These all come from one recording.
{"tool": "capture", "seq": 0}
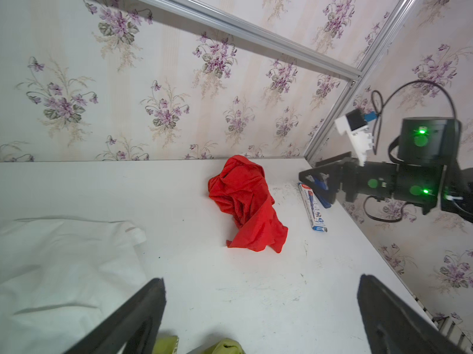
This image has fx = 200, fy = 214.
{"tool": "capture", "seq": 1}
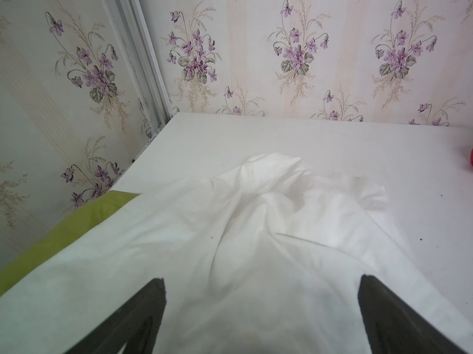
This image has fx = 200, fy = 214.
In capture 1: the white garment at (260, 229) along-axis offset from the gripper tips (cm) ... 8
